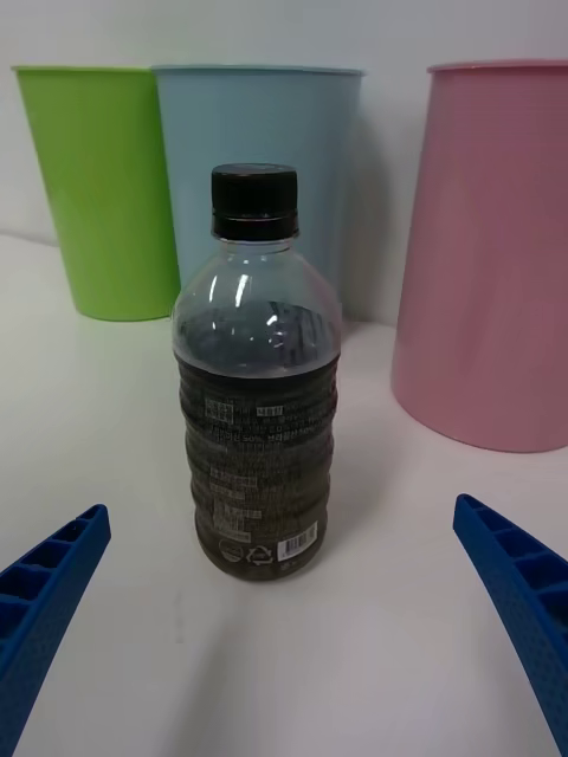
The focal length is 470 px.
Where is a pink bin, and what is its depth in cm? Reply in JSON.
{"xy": [482, 332], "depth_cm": 28.7}
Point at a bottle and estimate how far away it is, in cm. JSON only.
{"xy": [257, 348], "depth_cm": 16.5}
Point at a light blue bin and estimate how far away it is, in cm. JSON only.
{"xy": [310, 122], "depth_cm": 32.3}
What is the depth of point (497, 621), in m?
0.21
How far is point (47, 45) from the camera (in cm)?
53.7
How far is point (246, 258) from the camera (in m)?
0.16
